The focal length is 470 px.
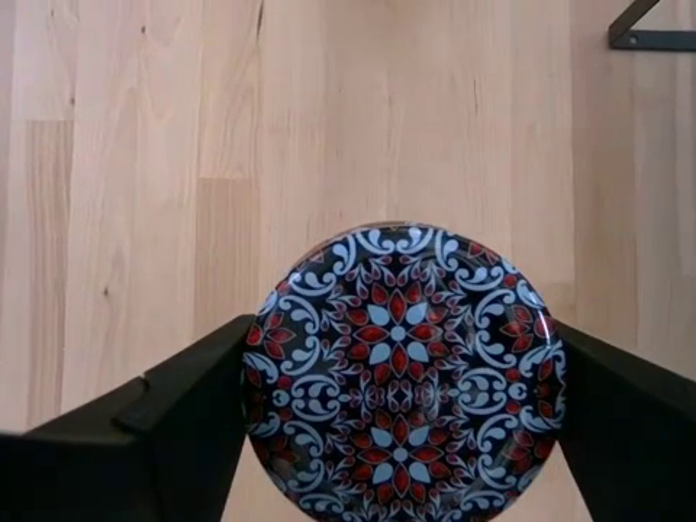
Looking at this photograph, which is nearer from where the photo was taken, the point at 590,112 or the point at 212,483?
the point at 212,483

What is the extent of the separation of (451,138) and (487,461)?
0.990 feet

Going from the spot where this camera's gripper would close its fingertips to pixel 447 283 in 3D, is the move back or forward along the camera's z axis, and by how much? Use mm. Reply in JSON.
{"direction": "back", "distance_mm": 27}

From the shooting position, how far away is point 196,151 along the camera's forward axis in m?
0.349

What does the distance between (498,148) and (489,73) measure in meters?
0.058

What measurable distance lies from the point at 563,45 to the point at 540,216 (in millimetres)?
134

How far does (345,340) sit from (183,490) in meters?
0.034

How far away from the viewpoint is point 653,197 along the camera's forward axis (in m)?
0.352

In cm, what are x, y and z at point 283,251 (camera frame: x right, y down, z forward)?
(-4.7, -0.7, 34.5)

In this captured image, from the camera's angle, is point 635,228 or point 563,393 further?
point 635,228

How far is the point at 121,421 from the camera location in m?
0.061

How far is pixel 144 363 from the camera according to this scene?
0.341 metres

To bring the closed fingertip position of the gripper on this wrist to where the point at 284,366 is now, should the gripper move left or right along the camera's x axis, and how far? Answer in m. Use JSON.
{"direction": "left", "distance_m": 0.024}

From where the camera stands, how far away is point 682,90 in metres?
0.355

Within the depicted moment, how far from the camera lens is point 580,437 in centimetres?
8.5

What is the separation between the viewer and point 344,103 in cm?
35.2

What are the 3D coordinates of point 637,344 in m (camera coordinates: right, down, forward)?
(0.217, 0.063, 0.347)

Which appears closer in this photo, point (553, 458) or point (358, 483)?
point (358, 483)

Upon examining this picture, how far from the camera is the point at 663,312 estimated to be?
348 millimetres

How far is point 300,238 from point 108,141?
16.0cm

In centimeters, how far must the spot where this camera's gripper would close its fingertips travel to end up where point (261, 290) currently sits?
24.7

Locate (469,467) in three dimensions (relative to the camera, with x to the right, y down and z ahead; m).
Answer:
(0.022, 0.037, 0.083)

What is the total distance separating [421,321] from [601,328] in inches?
12.62

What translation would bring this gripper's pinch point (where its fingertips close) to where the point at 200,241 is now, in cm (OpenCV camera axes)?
(-12.0, -3.3, 23.7)

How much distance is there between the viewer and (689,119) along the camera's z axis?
13.93 inches
